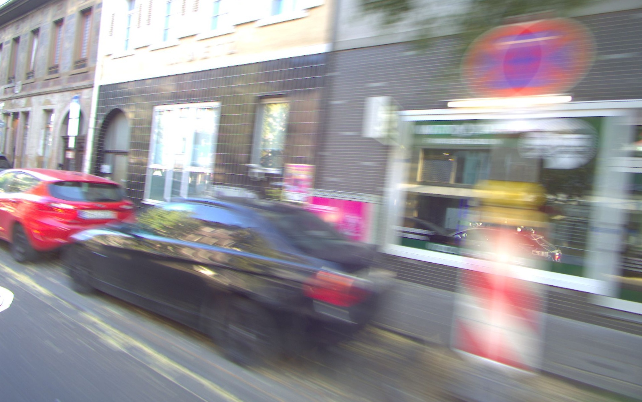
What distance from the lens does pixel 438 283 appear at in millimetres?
5903

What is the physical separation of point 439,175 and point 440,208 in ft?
15.0

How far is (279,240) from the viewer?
9.45 feet

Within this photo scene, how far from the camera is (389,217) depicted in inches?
253

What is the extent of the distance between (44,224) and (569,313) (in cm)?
808

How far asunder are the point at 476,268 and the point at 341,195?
266 cm

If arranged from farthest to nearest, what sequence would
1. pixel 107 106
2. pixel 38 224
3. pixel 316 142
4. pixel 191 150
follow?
pixel 107 106 > pixel 191 150 > pixel 316 142 > pixel 38 224

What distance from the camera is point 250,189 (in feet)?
27.1

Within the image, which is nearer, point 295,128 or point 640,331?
point 640,331

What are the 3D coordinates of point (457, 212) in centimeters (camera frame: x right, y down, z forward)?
(427, 9, 1046)

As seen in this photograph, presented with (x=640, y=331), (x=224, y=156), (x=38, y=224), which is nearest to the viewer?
(x=640, y=331)

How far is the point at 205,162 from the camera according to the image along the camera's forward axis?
9.30 meters

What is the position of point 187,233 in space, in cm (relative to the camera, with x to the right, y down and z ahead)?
(-140, 23, 341)

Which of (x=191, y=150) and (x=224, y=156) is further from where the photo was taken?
(x=191, y=150)

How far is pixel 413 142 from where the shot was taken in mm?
6266

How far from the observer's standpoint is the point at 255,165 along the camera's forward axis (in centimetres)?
856

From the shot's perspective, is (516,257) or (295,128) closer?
(516,257)

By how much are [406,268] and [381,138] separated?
7.77 feet

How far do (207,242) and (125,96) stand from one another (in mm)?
10648

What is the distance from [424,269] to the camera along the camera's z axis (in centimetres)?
605

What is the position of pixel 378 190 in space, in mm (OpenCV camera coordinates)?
(1107, -365, 6576)

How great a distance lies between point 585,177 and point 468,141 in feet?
17.8

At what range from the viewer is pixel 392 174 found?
640 centimetres
